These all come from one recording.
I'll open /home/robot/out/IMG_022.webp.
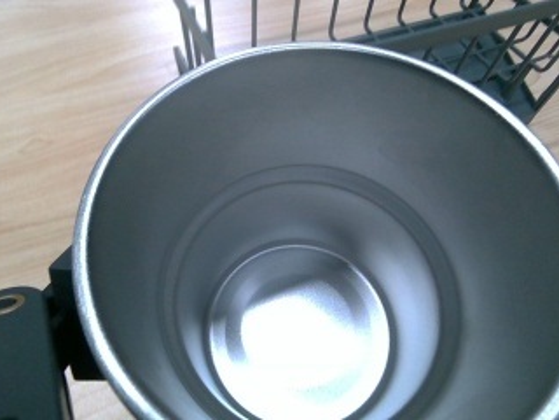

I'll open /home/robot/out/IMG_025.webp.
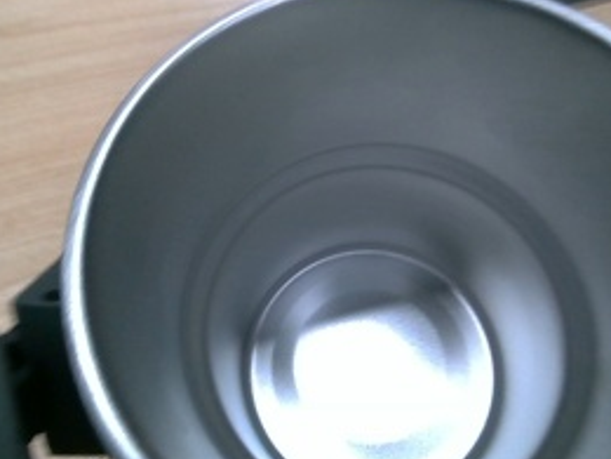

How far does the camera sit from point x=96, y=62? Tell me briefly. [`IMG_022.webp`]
29.3 centimeters.
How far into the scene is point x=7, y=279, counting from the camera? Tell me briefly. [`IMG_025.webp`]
I'd say 14.9 centimeters.
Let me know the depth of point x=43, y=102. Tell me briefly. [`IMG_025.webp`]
17.7 centimeters, roughly.
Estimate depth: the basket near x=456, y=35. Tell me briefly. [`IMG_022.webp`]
Its depth is about 19.7 centimeters.
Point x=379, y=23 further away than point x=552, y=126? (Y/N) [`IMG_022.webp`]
Y.
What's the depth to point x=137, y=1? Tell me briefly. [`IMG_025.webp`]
Around 19.7 centimeters.
